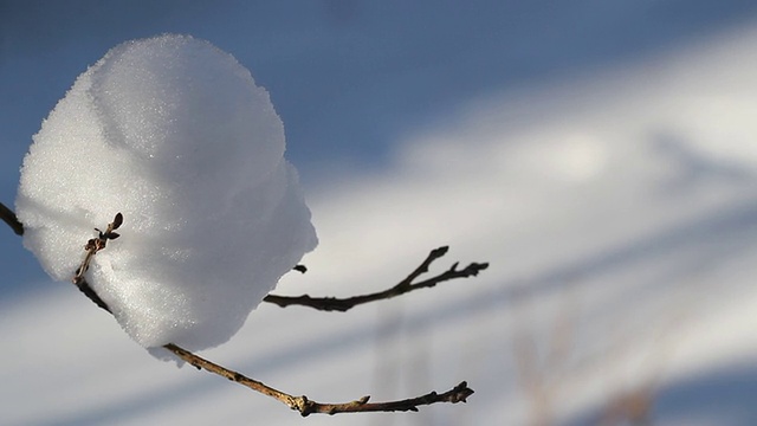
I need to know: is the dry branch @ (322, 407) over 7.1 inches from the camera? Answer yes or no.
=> Yes.
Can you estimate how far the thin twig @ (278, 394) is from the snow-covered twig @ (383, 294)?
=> The snow-covered twig @ (383, 294) and the thin twig @ (278, 394) are 2.3 inches apart.
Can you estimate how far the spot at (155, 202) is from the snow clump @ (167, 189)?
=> The actual distance between the snow clump @ (167, 189) and the spot at (155, 202) is close to 0.2 inches.
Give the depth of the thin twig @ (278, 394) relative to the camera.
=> Measured from the camera, the thin twig @ (278, 394) is 16.9 inches away.
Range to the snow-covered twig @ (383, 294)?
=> Relative to the camera, the snow-covered twig @ (383, 294) sits at a depth of 18.6 inches.
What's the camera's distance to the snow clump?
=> The snow clump appears at a camera distance of 16.7 inches.
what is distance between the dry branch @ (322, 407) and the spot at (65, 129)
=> Straight-line distance, the dry branch @ (322, 407) to the spot at (65, 129): 4.0 inches.
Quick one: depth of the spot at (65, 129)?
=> Measured from the camera, the spot at (65, 129) is 16.9 inches away.
